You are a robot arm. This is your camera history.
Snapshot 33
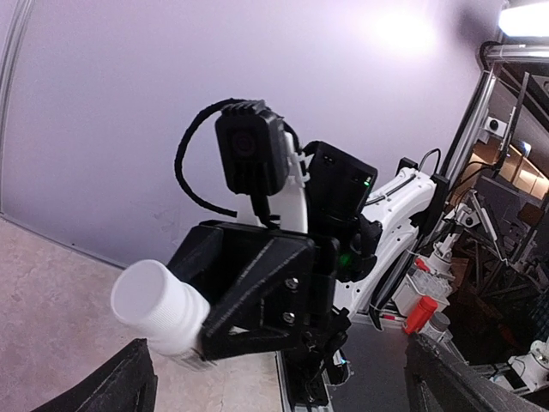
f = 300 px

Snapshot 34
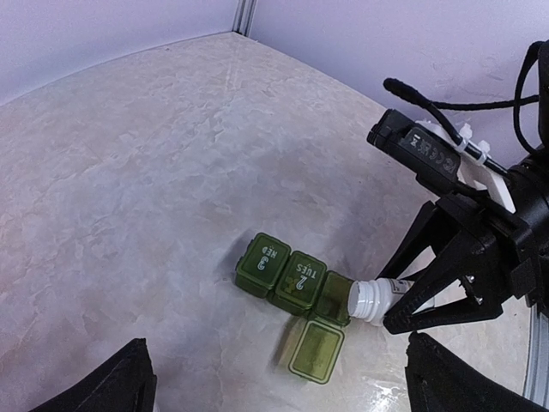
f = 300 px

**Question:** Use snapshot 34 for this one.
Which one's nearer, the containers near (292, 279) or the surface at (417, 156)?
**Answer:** The surface at (417, 156)

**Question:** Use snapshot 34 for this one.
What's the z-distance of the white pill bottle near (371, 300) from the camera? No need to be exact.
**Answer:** 0.18 m

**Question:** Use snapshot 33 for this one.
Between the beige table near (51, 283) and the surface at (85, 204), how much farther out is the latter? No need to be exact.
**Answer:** 0.15 m

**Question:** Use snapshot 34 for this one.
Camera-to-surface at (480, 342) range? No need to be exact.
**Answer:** 0.23 m

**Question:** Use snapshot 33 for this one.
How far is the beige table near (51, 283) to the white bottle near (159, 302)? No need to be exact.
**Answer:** 0.50 m

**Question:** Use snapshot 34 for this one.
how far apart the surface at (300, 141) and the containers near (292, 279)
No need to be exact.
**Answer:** 0.20 m

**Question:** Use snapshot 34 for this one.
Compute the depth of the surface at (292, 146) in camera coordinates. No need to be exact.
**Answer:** 0.35 m

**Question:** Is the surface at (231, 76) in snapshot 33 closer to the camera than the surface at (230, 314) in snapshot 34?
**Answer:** Nope

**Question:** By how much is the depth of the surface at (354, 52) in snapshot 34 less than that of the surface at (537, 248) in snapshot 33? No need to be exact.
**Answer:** 1.71 m

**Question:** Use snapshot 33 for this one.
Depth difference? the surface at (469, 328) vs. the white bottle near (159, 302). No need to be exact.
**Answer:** 2.36 m

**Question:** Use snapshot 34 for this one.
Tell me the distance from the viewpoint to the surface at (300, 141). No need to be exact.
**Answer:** 0.36 m

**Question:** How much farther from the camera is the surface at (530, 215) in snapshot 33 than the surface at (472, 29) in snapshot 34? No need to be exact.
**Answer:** 2.27 m

